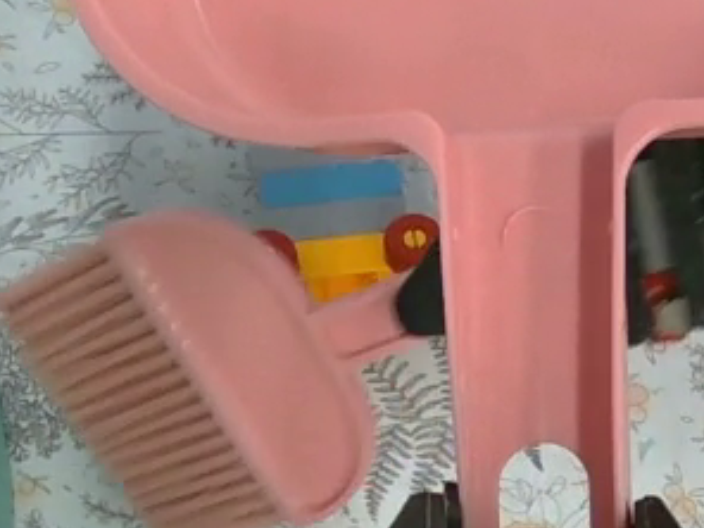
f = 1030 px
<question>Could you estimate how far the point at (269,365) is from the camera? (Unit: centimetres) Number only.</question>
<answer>34.5</answer>
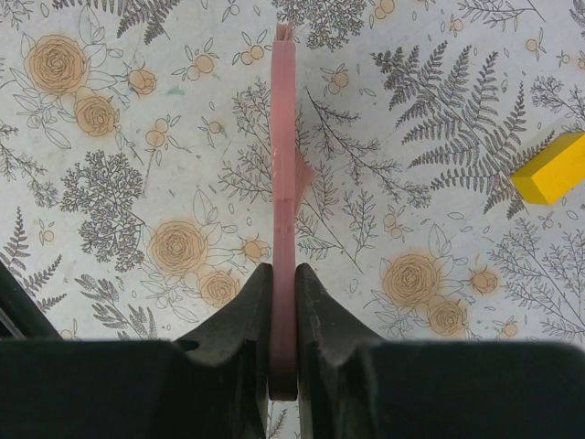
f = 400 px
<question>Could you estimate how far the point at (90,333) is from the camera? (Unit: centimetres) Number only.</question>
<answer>28.1</answer>
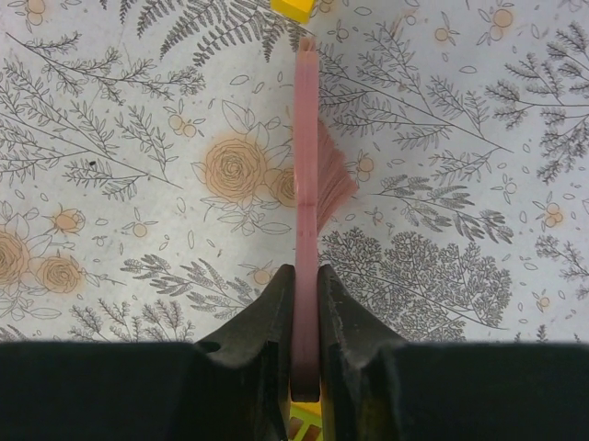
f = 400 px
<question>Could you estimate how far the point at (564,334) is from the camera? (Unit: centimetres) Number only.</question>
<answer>29.9</answer>
